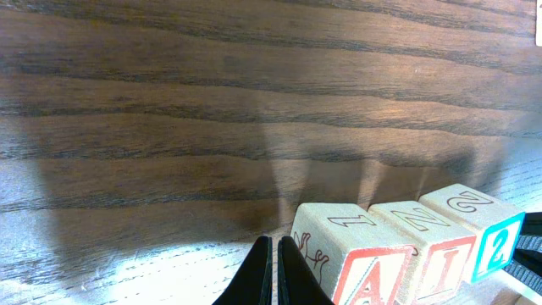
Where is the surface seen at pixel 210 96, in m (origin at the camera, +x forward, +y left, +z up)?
(0.080, 0.018, 0.017)

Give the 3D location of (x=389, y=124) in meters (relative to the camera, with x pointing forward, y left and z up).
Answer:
(0.112, -0.048, 0.012)

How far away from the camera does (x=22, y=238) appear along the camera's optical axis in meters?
0.071

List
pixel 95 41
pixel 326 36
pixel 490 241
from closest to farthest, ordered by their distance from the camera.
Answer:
1. pixel 95 41
2. pixel 326 36
3. pixel 490 241

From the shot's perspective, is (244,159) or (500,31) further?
(500,31)

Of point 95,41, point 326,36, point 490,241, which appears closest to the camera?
point 95,41

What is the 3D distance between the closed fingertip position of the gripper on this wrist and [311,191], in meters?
0.027

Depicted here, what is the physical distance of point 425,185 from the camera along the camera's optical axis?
135 mm

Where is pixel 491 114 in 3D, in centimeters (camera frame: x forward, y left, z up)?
(14.0, -11.3, 2.0)

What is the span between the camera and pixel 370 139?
0.363ft

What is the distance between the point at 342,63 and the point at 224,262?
82mm

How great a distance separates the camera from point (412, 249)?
0.299 ft

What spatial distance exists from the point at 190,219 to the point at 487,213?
0.122 metres

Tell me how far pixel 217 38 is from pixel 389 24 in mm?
63

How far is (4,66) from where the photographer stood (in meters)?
0.060

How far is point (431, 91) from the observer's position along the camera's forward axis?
11.7cm

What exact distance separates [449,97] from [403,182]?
1.71 inches

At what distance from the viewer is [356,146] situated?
10.9 centimetres

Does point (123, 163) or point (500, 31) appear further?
point (500, 31)

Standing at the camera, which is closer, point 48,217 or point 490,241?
point 48,217

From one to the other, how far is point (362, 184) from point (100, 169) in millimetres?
95

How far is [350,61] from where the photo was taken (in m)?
0.096

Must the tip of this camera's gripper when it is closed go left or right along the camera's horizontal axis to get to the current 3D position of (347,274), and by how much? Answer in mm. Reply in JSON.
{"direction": "right", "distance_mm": 23}

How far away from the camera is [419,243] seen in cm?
9.6

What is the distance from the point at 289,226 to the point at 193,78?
65 millimetres

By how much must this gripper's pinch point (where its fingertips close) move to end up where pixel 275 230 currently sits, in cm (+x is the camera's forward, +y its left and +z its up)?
(1.0, -0.2, 0.4)

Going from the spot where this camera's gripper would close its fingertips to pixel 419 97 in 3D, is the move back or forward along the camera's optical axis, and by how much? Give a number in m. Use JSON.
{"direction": "forward", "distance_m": 0.020}
